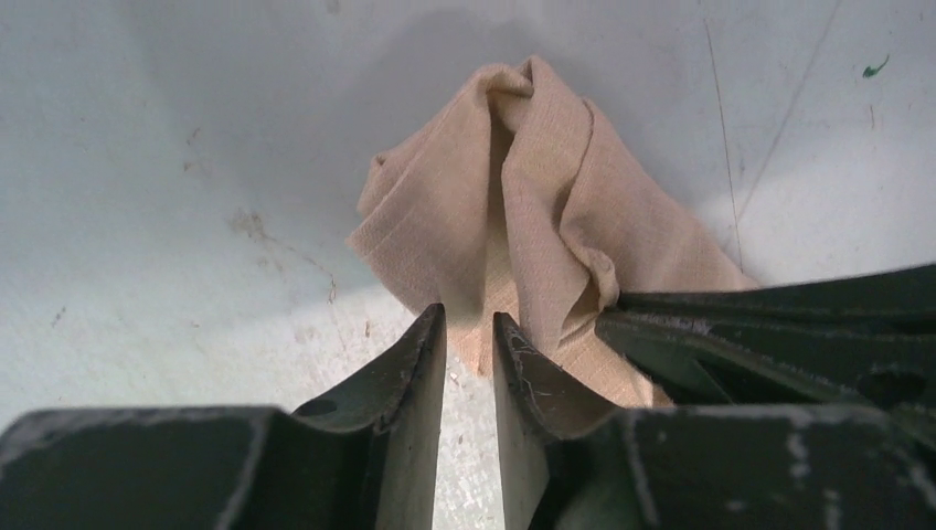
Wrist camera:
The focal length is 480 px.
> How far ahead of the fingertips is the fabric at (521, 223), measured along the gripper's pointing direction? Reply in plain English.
The approach depth from the fingertips to the fabric at (521, 223) is about 0.016 m.
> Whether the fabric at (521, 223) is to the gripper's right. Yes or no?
Yes.
